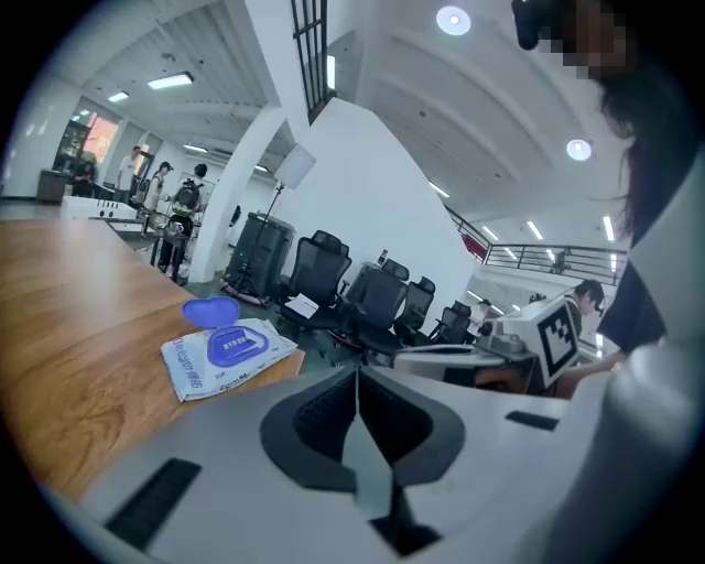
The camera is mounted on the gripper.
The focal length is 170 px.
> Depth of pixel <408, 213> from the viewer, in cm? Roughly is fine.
About 254 cm from the camera.
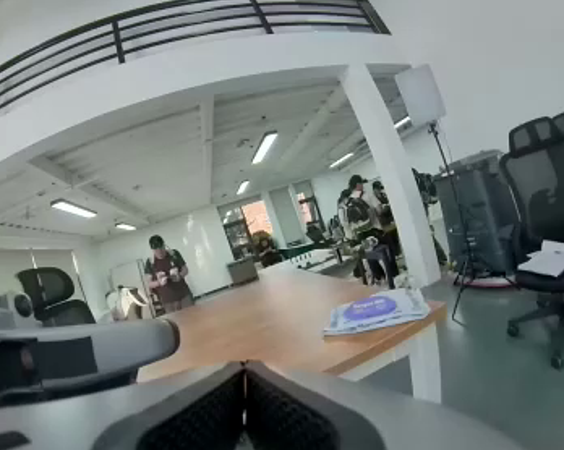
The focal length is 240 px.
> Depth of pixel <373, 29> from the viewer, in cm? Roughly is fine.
About 275 cm from the camera.
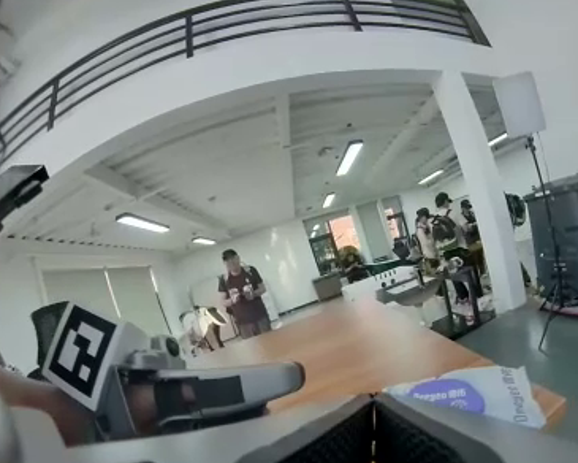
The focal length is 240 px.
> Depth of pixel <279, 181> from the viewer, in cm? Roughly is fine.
About 451 cm from the camera.
